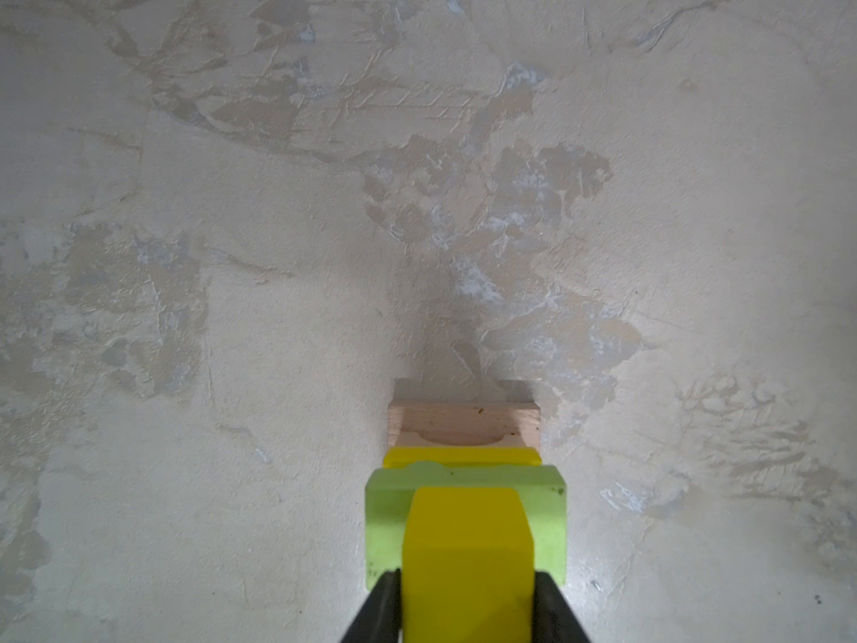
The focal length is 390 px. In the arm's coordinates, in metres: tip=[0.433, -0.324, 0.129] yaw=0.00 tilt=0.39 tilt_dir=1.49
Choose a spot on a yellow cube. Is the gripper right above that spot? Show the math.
Yellow cube: pixel (469, 542)
Going straight down, the gripper lands at: (463, 561)
Offset right in the picture ~ 0.001 m
Offset up in the picture ~ 0.008 m
Picture right, in the arm's axes = (cos(yaw), sin(yaw)) = (cos(0.00), sin(0.00)) = (1.000, 0.000)
Picture up, in the arm's axes = (-sin(yaw), cos(yaw)) = (0.000, 1.000)
Move = offset right * picture right + offset up * picture up = 0.001 * (1.000, 0.000) + 0.008 * (0.000, 1.000) = (0.001, 0.008) m
New position = tip + move = (0.433, -0.324) + (0.001, 0.008) = (0.434, -0.316) m
Length of the move = sqrt(0.001**2 + 0.008**2) = 0.008 m
Lined up (within 0.02 m)? 0.008 < 0.02, so yes
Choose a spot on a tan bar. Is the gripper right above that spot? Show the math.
Tan bar: pixel (466, 417)
Going straight down, the gripper lands at: (463, 561)
Offset right in the picture ~ 0.005 m
Offset up in the picture ~ 0.006 m
Picture right, in the arm's axes = (cos(yaw), sin(yaw)) = (cos(0.00), sin(0.00)) = (1.000, 0.000)
Picture up, in the arm's axes = (-sin(yaw), cos(yaw)) = (0.000, 1.000)
Move = offset right * picture right + offset up * picture up = 0.005 * (1.000, 0.000) + 0.006 * (0.000, 1.000) = (0.005, 0.006) m
New position = tip + move = (0.433, -0.324) + (0.005, 0.006) = (0.438, -0.318) m
Length of the move = sqrt(0.005**2 + 0.006**2) = 0.008 m
Lined up (within 0.02 m)? 0.008 < 0.02, so yes
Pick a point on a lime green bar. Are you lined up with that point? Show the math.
Lime green bar: pixel (387, 519)
Going straight down, the gripper lands at: (463, 561)
Offset right in the picture ~ -0.022 m
Offset up in the picture ~ -0.001 m
Picture right, in the arm's axes = (cos(yaw), sin(yaw)) = (cos(0.00), sin(0.00)) = (1.000, 0.000)
Picture up, in the arm's axes = (-sin(yaw), cos(yaw)) = (0.000, 1.000)
Move = offset right * picture right + offset up * picture up = -0.022 * (1.000, 0.000) + (-0.001) * (0.000, 1.000) = (-0.022, -0.001) m
New position = tip + move = (0.433, -0.324) + (-0.022, -0.001) = (0.411, -0.325) m
Length of the move = sqrt((-0.022)**2 + (-0.001)**2) = 0.022 m
Lined up (within 0.02 m)? 0.022 >= 0.02, so no
